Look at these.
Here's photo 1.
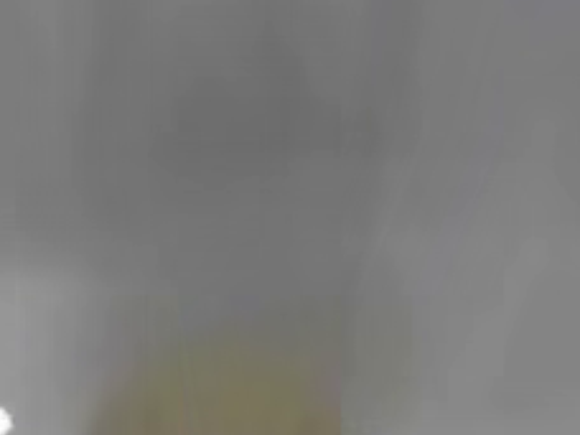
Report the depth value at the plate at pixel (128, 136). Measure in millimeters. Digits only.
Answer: 230
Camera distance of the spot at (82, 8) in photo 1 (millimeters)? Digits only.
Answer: 223
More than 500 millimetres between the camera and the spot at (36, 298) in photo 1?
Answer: nope
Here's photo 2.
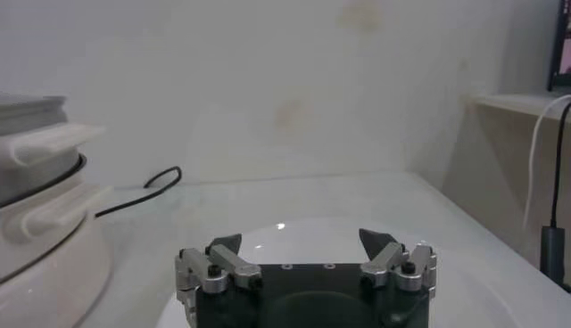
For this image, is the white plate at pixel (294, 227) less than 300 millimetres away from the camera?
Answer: nope
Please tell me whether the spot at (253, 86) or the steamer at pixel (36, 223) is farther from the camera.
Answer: spot at (253, 86)
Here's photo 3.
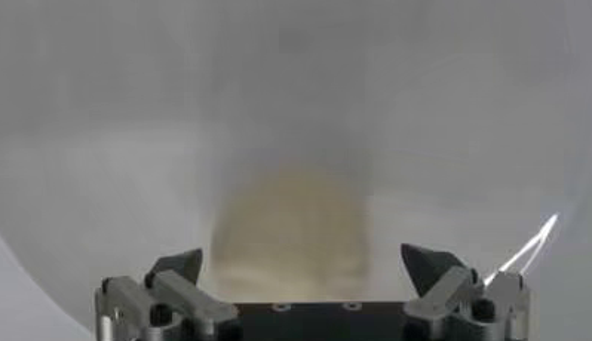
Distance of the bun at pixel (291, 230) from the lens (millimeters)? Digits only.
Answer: 262
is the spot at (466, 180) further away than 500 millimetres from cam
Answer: nope
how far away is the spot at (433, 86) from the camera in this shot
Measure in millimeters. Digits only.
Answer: 253
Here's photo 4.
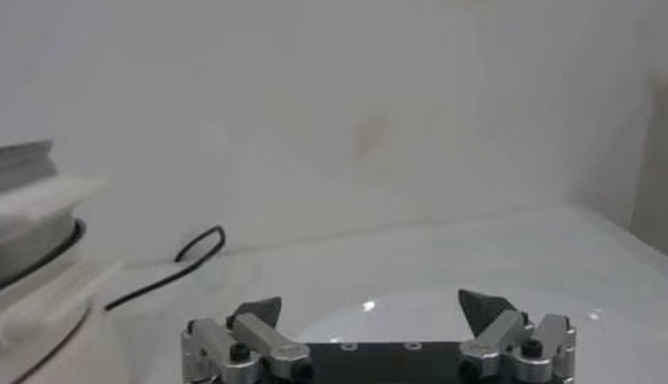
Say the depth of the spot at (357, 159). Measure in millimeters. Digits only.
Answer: 602
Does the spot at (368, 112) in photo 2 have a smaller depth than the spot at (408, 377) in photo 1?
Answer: nope
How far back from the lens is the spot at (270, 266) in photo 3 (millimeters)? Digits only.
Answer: 263
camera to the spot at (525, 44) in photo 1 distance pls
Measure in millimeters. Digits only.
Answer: 245
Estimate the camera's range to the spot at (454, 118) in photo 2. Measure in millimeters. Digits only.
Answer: 608
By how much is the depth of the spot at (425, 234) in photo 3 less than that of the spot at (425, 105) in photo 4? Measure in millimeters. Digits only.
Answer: 306
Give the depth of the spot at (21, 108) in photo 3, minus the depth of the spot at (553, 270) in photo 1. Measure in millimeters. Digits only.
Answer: -35
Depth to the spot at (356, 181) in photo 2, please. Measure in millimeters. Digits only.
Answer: 602
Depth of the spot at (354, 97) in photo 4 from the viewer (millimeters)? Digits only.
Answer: 578
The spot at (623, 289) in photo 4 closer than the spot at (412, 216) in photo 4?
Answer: yep
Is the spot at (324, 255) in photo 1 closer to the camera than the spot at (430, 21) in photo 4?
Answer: yep
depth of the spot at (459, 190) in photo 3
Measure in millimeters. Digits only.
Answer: 267
